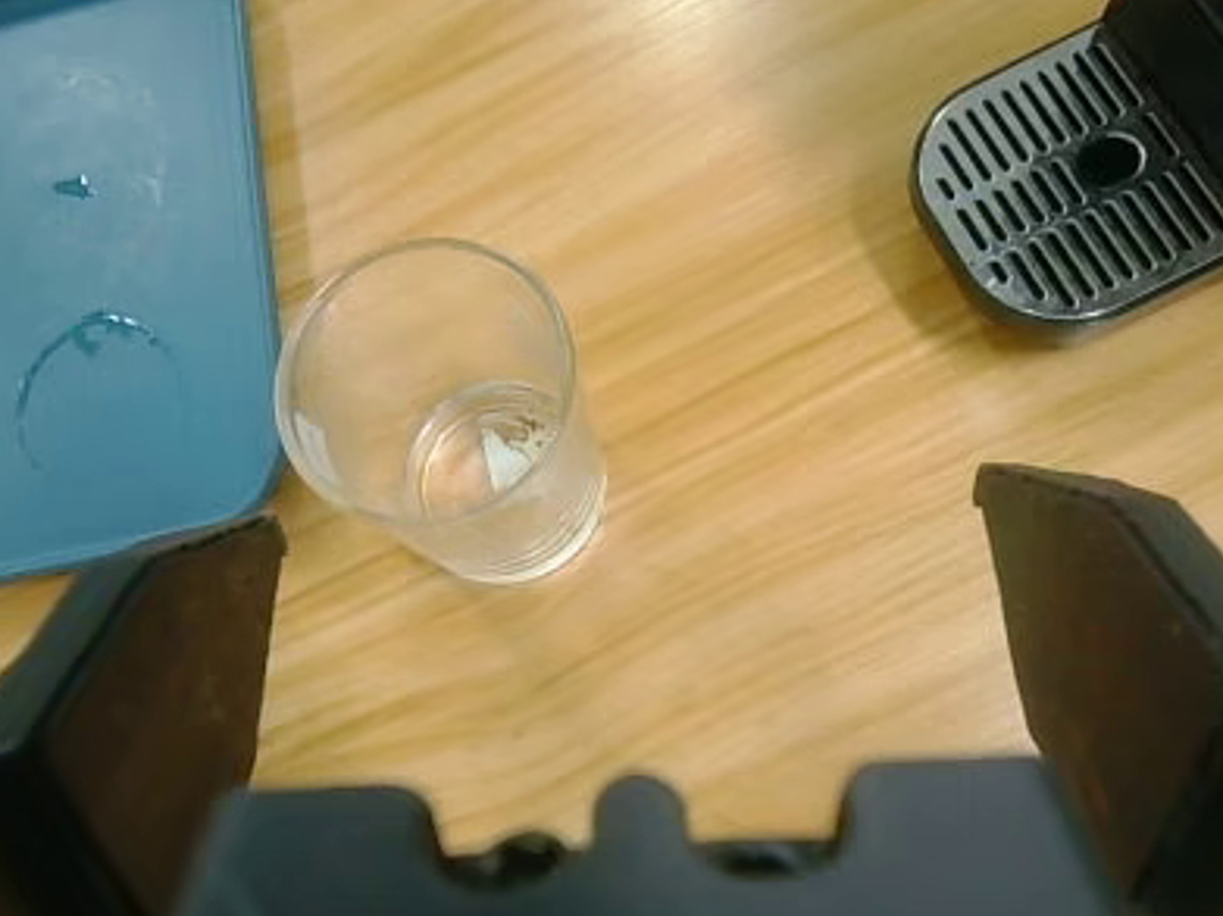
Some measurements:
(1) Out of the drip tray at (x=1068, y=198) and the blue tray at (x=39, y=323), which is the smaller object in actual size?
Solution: the drip tray
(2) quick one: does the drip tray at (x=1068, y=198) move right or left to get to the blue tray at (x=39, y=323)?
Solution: left
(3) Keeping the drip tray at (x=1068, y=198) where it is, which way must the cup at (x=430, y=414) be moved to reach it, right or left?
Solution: right
